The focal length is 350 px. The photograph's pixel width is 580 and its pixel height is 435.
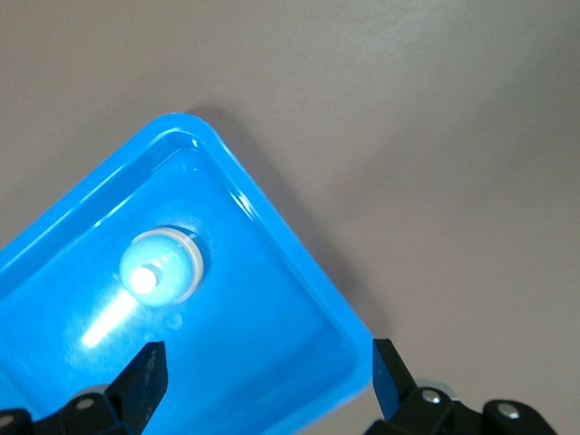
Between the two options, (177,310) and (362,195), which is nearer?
(362,195)

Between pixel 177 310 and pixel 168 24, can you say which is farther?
pixel 177 310

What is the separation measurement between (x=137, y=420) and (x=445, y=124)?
0.893 ft

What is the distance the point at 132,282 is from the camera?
258mm

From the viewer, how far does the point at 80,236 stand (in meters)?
0.301

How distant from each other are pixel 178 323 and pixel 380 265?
18.3 cm

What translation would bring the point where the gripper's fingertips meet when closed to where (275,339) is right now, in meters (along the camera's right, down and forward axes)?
(-0.003, 0.045, 0.141)

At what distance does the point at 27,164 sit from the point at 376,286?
1.038ft

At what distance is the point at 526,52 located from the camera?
10.30 inches

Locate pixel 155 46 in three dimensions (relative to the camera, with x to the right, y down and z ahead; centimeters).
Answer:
(-11.0, -13.8, 27.9)

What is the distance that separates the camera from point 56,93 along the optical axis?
0.289 metres

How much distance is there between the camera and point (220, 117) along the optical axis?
284 millimetres

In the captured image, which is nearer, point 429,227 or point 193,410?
point 429,227

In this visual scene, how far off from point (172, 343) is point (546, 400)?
329 millimetres

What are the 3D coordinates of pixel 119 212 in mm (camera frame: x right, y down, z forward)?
(-147, -5, 297)

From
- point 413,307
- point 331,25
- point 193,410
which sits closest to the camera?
point 331,25

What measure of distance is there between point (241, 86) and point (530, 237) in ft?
0.863

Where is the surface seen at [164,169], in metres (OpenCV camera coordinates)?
(-0.105, -0.040, 0.288)

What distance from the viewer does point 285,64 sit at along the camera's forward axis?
0.275m

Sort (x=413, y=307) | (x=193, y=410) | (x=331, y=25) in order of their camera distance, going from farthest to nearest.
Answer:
(x=193, y=410) → (x=413, y=307) → (x=331, y=25)

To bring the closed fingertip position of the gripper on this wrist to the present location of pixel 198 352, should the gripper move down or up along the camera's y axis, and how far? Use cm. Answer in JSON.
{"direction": "down", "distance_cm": 5.9}

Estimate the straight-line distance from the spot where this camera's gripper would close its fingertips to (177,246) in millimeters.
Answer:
144

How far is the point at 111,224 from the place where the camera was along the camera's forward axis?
29.9cm

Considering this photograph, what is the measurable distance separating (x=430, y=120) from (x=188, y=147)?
0.191 meters

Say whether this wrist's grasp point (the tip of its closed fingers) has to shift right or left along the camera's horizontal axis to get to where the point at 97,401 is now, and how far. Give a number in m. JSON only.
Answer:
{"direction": "left", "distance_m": 0.048}

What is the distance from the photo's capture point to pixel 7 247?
274 mm

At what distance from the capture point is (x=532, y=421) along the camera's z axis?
0.299 feet
